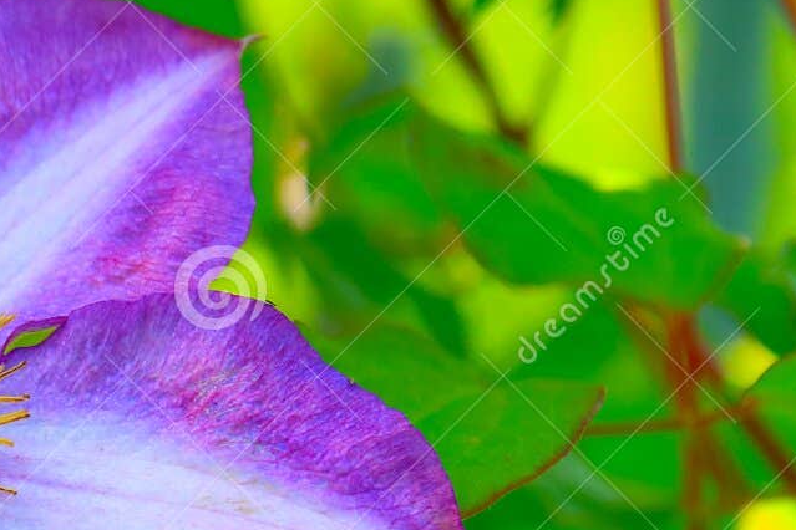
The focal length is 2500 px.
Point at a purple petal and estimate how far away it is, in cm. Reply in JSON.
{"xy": [213, 479], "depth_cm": 23.9}
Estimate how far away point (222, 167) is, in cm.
25.0
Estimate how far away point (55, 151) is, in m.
0.251
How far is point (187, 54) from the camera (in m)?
0.251
